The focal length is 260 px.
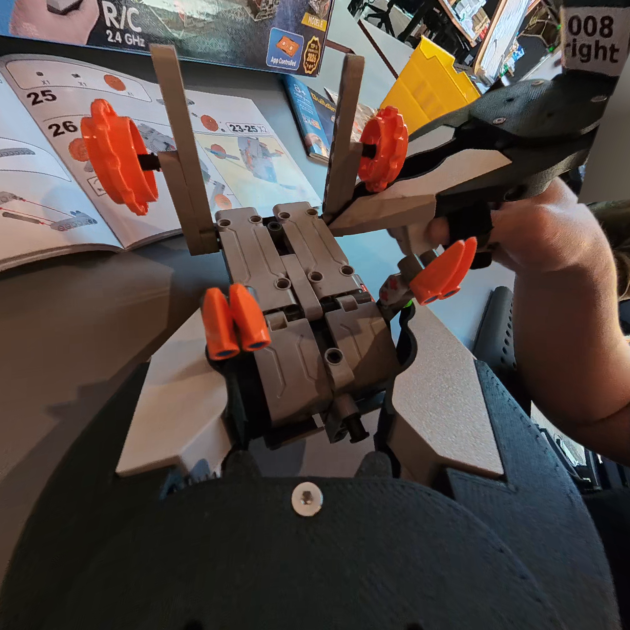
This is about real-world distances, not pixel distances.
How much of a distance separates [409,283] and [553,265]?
0.157 meters

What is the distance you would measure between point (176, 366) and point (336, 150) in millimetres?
127

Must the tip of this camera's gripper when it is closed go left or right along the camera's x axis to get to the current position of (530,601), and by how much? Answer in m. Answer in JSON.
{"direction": "right", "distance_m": 0.032}

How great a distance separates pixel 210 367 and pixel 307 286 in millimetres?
52

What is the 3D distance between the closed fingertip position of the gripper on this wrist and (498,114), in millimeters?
149

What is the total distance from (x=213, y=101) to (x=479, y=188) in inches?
9.19

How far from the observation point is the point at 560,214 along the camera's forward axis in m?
0.160

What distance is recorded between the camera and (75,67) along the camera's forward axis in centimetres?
15.9

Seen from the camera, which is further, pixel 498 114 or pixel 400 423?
pixel 498 114

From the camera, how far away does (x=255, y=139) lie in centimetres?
24.4

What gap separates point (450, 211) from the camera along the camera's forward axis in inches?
5.83

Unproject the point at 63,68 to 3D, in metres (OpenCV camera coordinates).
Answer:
(-0.147, -0.144, 0.155)

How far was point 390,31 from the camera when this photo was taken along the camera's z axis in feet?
12.341

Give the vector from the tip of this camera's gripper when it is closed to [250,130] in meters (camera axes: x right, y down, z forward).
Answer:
(-0.059, -0.158, 0.093)

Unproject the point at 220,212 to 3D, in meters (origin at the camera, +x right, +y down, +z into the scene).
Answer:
(-0.049, -0.053, 0.138)

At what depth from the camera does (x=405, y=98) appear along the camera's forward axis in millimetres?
444

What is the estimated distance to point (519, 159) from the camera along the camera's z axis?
5.31 inches

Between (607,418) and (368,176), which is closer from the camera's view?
(368,176)

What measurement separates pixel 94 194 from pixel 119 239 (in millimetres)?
28

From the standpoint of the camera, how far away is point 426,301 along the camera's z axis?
0.307ft

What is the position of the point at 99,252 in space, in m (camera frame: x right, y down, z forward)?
(-0.113, -0.033, 0.139)

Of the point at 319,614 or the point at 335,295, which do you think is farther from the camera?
the point at 335,295

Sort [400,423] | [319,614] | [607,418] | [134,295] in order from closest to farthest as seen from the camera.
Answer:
[319,614], [400,423], [134,295], [607,418]

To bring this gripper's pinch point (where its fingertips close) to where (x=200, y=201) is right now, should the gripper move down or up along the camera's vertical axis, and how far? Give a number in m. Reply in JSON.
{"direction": "up", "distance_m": 0.038}

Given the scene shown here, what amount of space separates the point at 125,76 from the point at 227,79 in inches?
4.45

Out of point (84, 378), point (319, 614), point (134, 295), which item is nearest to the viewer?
point (319, 614)

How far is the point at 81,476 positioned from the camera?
5.8cm
